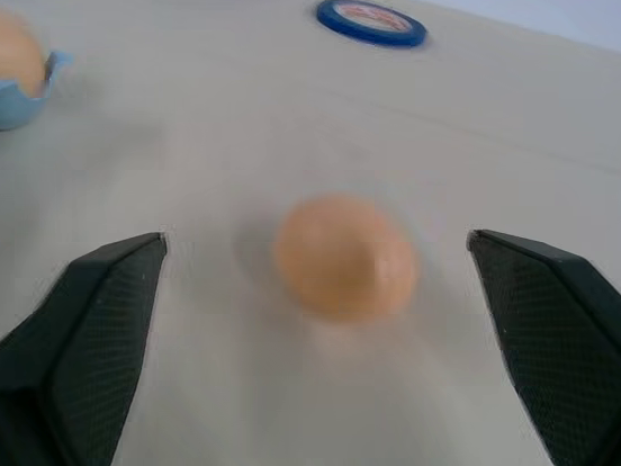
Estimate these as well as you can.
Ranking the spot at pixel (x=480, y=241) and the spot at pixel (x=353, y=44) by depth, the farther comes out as the spot at pixel (x=353, y=44).
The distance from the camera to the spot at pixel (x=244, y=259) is 161 mm.
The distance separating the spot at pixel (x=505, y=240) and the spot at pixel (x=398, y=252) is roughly 61 mm.
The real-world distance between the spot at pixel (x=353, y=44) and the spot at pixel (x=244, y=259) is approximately 324 mm.
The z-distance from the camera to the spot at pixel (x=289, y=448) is 117 mm.
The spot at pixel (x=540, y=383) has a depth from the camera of 78 mm.
